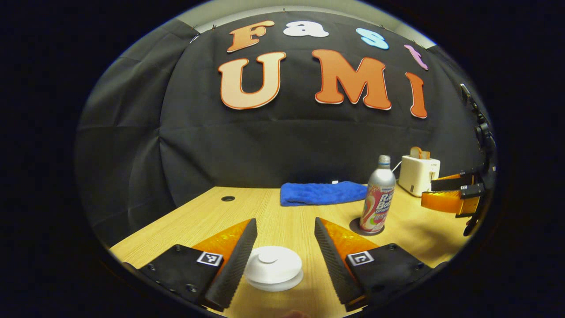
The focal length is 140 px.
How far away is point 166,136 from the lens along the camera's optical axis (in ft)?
1.72

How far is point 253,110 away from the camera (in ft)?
1.81

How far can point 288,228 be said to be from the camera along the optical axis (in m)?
0.32

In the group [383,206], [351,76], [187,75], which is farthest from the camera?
[187,75]

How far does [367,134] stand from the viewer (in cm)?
51.1

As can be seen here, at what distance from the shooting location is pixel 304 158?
591 millimetres

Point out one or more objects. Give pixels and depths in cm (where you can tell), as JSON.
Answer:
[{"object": "folded blue towel", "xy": [324, 193], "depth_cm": 49.9}, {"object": "white teacup", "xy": [273, 268], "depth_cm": 12.4}, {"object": "white toaster", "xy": [418, 175]}, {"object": "dark round coaster", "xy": [355, 227], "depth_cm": 28.3}, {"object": "wooden table", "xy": [282, 216], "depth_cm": 39.2}, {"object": "water bottle", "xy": [378, 195]}]

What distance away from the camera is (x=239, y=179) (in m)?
0.65

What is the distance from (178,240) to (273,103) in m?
0.62

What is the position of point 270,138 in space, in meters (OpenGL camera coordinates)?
(-0.051, 0.113, -0.581)

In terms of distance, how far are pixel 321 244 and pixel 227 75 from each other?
74.9 centimetres

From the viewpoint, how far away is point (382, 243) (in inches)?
7.75

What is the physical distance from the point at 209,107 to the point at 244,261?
67.8cm

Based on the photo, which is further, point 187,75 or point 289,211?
point 187,75

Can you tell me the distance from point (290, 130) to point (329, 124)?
0.16m

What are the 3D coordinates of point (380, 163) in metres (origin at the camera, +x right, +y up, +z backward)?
(0.201, -0.004, -0.242)

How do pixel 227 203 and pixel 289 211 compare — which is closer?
pixel 289 211

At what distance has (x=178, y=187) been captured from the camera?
0.60 m
